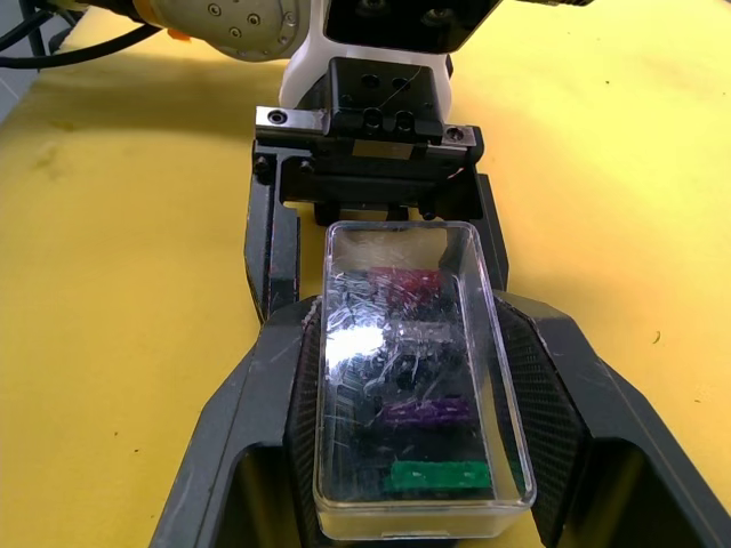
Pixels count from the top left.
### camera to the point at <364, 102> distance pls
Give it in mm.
134 mm

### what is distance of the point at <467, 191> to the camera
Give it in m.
0.148 m

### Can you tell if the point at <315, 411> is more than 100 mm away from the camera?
no

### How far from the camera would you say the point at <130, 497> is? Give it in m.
0.104 m

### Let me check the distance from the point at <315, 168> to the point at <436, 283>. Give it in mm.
61 mm

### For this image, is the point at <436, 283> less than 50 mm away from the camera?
no

